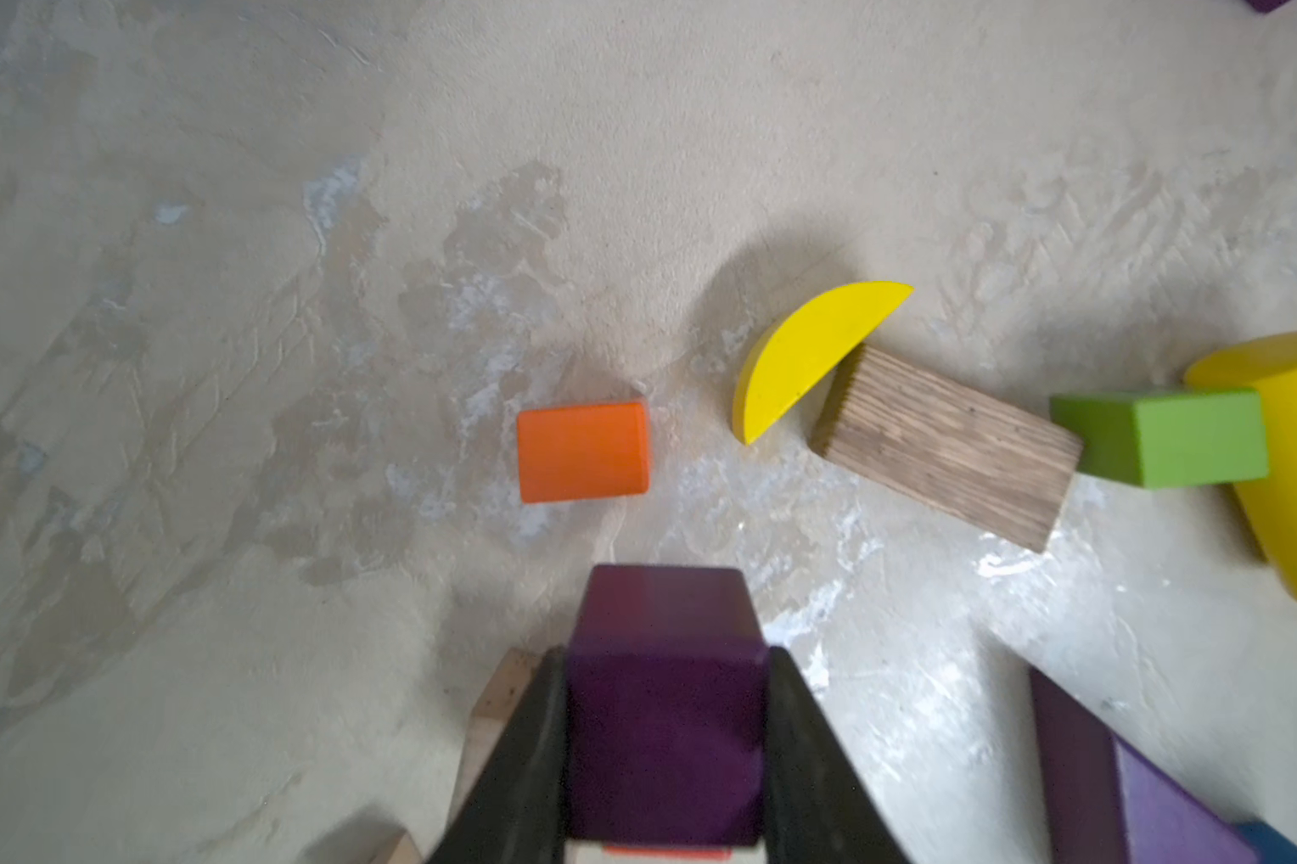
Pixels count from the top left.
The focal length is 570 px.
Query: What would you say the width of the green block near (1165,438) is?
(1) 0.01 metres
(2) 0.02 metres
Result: 2
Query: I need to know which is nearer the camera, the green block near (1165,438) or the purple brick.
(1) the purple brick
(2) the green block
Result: 1
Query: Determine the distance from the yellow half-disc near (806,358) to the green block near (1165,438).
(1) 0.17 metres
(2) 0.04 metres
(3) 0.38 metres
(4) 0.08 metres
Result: 4
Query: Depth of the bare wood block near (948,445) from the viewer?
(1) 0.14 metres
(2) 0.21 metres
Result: 1
